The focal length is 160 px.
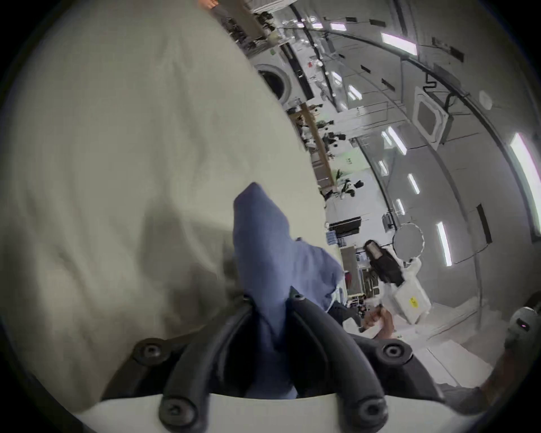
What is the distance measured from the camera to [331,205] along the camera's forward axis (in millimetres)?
4996

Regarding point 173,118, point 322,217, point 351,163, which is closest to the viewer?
point 173,118

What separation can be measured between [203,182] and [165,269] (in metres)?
0.103

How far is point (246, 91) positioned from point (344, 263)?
3667mm

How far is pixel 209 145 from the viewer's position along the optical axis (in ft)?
0.627

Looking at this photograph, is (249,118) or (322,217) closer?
(249,118)

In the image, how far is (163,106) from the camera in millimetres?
124

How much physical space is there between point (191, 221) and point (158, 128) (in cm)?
10.3

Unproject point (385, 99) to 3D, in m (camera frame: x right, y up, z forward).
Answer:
(4.982, 5.086, 4.477)

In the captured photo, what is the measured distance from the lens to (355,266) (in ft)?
10.343

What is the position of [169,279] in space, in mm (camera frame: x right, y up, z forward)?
(-80, -49, 105)

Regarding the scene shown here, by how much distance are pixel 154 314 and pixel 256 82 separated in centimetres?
80.5

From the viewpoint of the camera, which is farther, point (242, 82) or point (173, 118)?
point (242, 82)

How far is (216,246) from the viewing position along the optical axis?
0.535 feet

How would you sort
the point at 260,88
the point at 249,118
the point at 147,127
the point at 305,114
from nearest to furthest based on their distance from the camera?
the point at 147,127, the point at 249,118, the point at 260,88, the point at 305,114

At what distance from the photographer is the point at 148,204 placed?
104mm

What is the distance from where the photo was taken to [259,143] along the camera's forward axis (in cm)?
35.7

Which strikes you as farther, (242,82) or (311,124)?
(311,124)

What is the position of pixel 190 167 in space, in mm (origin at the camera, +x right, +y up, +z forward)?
(-86, 53, 153)

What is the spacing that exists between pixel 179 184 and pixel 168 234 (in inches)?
1.98

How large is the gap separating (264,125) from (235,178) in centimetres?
31.3

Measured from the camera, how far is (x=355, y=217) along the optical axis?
15.446 ft

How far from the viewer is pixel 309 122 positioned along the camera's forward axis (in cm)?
136.8
